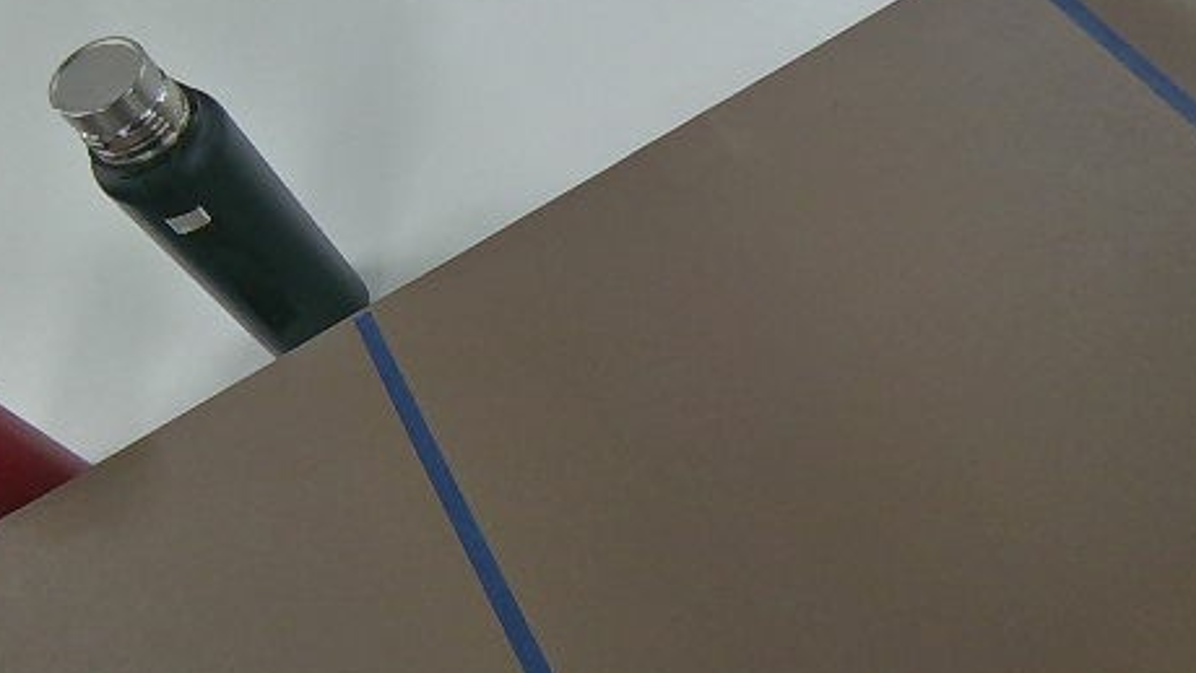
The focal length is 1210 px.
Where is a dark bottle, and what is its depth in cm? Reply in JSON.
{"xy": [172, 159], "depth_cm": 57.0}
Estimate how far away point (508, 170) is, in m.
0.790
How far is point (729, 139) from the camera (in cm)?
63.5
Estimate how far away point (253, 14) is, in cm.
91.2
